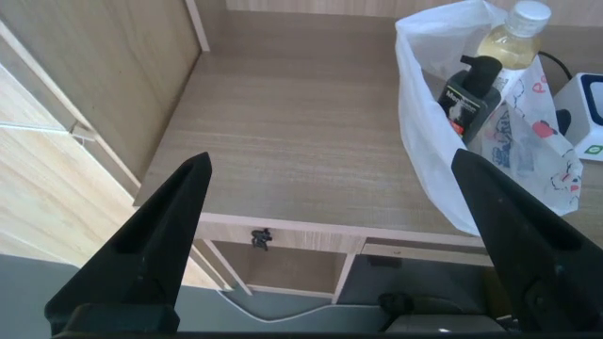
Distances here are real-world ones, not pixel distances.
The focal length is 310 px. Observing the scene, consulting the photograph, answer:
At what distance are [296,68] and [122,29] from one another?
0.28 m

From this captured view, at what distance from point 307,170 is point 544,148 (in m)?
0.32

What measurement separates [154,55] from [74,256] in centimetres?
68.8

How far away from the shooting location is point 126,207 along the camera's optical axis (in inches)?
19.85

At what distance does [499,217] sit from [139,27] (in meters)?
0.48

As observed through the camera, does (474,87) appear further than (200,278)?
No

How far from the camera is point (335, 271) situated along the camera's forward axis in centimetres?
91.6

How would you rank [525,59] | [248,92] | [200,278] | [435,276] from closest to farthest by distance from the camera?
1. [525,59]
2. [248,92]
3. [200,278]
4. [435,276]

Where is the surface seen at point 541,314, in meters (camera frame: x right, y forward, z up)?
(0.063, 0.082, -0.035)

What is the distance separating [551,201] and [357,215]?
8.90 inches

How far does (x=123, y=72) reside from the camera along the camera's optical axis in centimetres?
40.6

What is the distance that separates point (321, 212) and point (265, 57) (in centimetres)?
33.3

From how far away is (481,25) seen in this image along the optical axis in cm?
44.3

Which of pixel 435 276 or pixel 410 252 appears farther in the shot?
pixel 435 276

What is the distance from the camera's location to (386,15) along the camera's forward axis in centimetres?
64.8

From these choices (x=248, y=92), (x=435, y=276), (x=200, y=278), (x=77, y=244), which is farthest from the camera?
(x=435, y=276)

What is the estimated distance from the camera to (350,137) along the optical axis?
479mm

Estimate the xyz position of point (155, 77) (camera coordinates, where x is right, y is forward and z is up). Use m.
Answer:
(-0.217, 0.474, 0.151)

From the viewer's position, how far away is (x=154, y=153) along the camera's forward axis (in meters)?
0.49

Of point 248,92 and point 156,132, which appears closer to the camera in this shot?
point 156,132

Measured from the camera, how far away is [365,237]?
474 mm

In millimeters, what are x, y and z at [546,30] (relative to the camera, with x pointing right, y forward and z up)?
(496, 625, 296)

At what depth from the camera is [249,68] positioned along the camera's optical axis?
568mm
